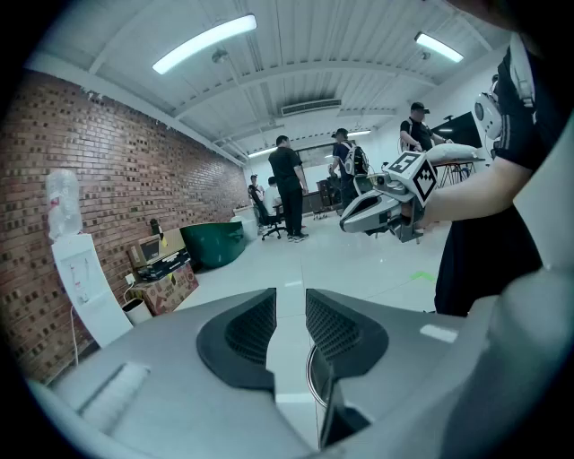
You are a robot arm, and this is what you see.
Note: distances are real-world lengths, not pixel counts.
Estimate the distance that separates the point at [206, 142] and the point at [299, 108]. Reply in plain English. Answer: Estimated: 2.21 meters.
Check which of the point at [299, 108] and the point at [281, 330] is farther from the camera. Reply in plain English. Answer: It would be the point at [299, 108].
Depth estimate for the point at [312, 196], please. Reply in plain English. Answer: Looks like 4.01 meters.
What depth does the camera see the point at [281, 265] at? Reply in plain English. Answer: It's roughly 1.39 meters from the lens.
